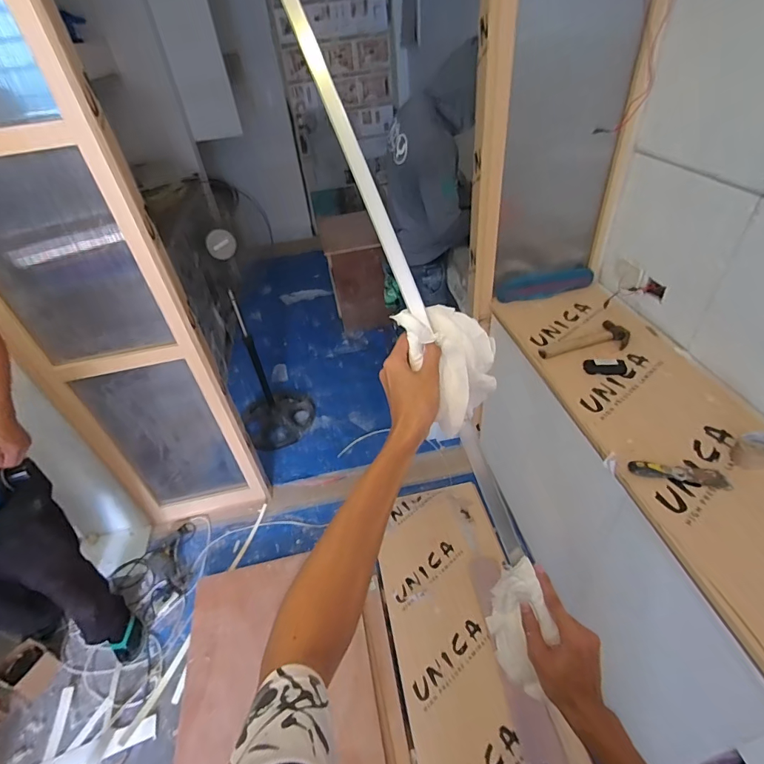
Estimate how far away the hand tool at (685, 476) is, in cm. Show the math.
Edge pixels: (627, 466), (728, 481)
True size across the line of sight: about 22.5 cm
Size in pixels = sqrt((728 - 627)^2 + (481 - 466)^2) = 102 px
Focal length: about 420 px
Depth = focal length * true size / size in pixels = 420 * 22.5 / 102 = 92.6 cm
